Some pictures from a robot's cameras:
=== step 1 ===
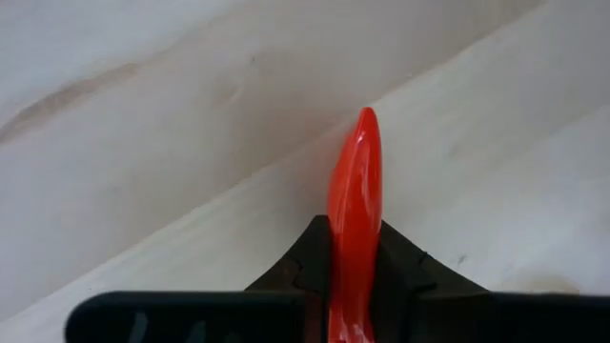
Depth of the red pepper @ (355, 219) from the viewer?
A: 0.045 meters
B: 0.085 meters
B
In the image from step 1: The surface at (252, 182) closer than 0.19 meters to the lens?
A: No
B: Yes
B
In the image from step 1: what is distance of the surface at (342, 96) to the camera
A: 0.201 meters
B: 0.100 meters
B
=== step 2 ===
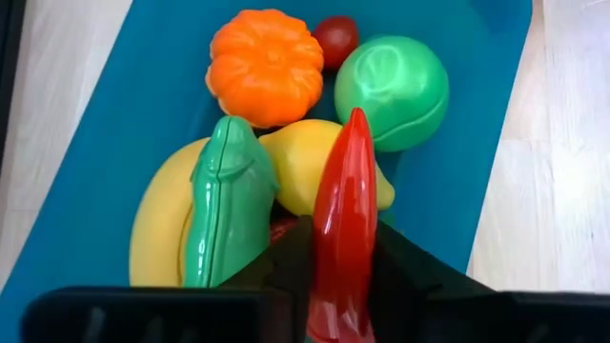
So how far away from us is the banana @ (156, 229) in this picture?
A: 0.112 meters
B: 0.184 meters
A
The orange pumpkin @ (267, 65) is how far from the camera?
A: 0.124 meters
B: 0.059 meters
A
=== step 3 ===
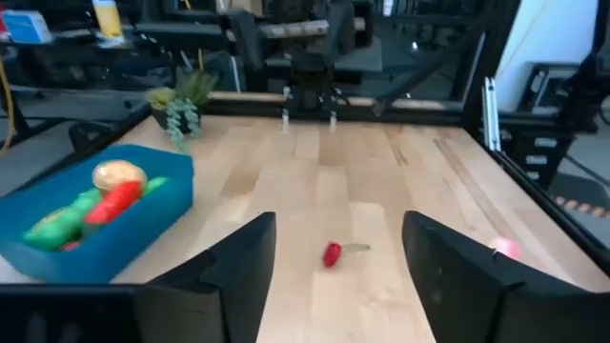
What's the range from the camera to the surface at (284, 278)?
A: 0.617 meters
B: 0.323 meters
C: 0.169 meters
B
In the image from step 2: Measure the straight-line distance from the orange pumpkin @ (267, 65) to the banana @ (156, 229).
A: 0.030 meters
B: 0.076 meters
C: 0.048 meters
B
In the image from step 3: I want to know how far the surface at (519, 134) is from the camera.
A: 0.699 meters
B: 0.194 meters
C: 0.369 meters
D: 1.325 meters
A
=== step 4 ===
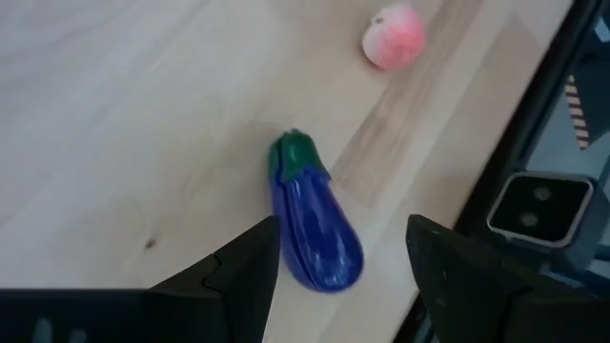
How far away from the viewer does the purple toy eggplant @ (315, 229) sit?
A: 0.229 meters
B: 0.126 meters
B
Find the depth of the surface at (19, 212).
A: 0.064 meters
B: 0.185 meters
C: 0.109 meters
C
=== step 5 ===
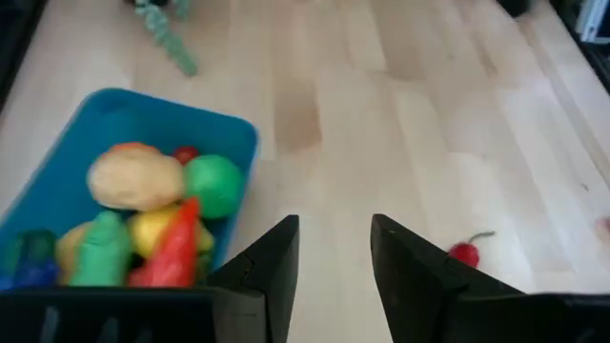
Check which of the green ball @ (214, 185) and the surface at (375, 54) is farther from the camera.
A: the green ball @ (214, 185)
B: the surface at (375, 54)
B
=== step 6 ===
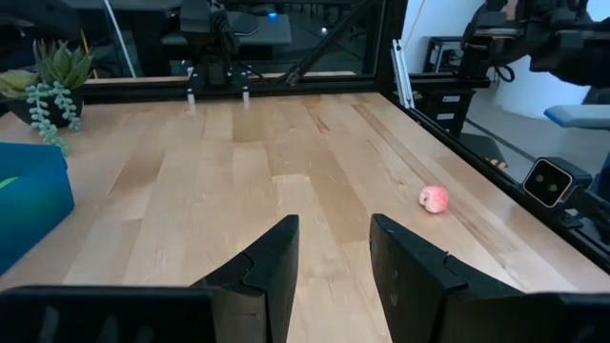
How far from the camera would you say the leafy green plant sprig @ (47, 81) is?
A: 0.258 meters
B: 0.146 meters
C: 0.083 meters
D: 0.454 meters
D
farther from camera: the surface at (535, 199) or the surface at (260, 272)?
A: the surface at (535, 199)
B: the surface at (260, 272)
A
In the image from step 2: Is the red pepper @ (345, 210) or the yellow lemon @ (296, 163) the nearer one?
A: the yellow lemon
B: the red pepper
B
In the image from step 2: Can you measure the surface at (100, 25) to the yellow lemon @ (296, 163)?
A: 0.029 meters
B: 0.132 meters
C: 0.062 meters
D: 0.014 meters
B
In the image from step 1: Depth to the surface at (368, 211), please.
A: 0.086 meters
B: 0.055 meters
A
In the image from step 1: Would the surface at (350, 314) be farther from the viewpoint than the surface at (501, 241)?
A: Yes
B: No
B
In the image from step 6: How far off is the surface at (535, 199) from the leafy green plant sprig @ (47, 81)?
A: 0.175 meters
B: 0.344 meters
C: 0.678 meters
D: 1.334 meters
C
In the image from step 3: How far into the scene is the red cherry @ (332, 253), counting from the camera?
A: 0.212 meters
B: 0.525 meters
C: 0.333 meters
C
